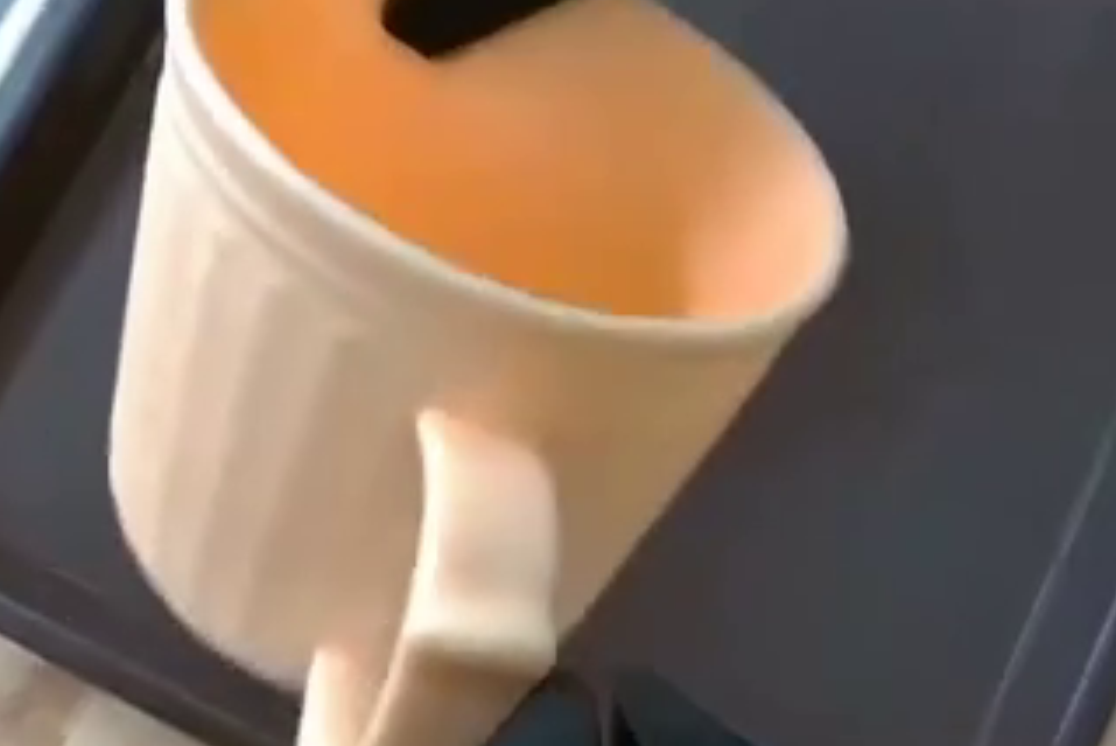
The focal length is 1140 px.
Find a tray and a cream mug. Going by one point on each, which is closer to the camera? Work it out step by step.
Tray: pixel (1072, 89), depth ≈ 33.4 cm
Cream mug: pixel (397, 478), depth ≈ 12.6 cm
Comparison: 12.6 < 33.4
Answer: cream mug
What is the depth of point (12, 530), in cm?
33.7
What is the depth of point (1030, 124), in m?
0.33
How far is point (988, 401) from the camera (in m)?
0.32
